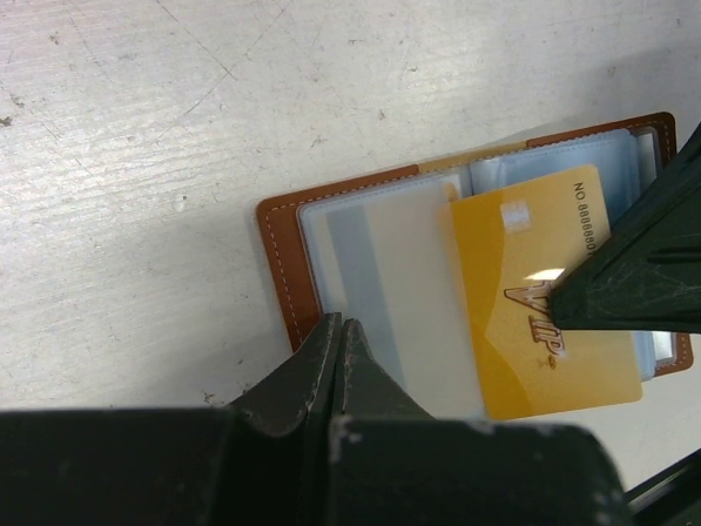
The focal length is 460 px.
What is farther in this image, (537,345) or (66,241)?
(537,345)

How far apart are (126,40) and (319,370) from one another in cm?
10.7

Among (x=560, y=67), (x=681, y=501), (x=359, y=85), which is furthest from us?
(x=681, y=501)

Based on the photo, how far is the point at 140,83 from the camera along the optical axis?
5.22 inches

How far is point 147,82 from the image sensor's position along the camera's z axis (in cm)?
13.3

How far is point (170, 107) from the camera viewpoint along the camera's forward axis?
0.136m

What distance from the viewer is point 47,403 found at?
13.1cm

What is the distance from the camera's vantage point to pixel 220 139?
5.55 inches

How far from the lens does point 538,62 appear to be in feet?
0.578

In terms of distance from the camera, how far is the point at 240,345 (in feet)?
0.487

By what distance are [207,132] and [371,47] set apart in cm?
6.1

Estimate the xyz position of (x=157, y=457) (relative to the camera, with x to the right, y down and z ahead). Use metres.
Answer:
(-0.013, 0.013, 0.031)

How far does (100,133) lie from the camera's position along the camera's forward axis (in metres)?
0.130

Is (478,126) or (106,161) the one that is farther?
(478,126)

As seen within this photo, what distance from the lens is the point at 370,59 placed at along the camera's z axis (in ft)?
0.506

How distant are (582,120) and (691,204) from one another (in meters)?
0.068

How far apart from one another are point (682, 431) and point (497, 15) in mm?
217

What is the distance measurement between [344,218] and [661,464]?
0.207 meters

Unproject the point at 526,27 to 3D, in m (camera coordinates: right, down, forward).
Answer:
(0.066, -0.088, 0.173)

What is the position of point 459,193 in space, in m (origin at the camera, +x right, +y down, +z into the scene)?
(0.039, -0.025, 0.165)

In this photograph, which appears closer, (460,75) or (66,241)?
(66,241)

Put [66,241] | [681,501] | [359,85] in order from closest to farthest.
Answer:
1. [66,241]
2. [359,85]
3. [681,501]

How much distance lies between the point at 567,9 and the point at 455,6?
1.99 inches
